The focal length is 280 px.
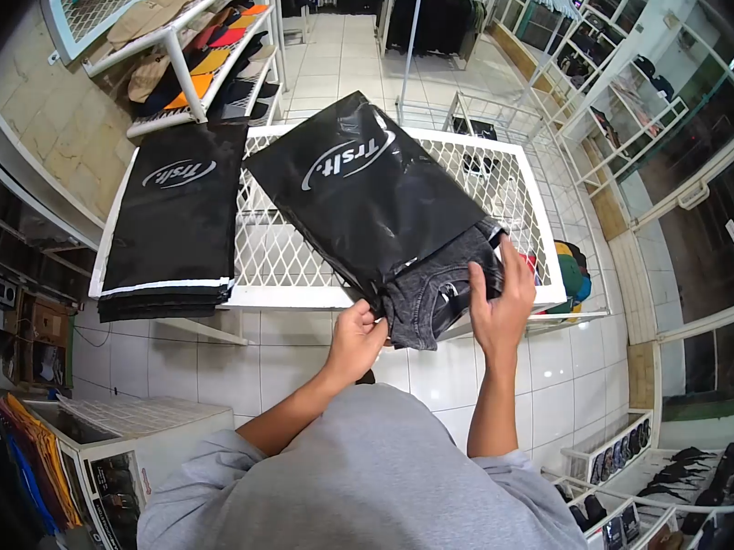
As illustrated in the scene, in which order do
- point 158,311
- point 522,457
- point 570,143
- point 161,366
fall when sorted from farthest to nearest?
point 570,143 → point 161,366 → point 158,311 → point 522,457

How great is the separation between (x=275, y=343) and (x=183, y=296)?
3.593ft

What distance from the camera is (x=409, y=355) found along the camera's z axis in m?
1.469

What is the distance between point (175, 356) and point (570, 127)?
361.5cm

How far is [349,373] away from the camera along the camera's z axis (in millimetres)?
343

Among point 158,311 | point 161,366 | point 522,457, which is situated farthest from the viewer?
point 161,366

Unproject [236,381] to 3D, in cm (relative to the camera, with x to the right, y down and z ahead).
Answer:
(-71.1, 57.5, 133.8)

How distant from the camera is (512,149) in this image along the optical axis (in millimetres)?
583

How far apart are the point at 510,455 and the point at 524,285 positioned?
0.263 meters

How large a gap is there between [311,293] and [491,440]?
35.5 centimetres

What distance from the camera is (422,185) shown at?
424 millimetres

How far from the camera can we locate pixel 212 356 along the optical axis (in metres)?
1.364

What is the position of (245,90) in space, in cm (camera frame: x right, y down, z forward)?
(-51.9, -77.5, 92.6)

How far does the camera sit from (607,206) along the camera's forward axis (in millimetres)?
1744

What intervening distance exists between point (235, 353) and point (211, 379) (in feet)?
0.722

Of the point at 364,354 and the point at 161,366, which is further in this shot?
the point at 161,366

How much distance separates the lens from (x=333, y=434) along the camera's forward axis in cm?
29.1

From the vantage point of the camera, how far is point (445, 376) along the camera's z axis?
151.4 cm

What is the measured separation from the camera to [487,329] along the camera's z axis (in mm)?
338

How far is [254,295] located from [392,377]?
3.905 ft

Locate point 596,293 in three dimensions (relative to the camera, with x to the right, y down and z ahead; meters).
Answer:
(1.855, 0.155, 1.732)

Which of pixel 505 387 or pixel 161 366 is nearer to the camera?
pixel 505 387

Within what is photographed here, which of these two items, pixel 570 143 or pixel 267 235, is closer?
pixel 267 235
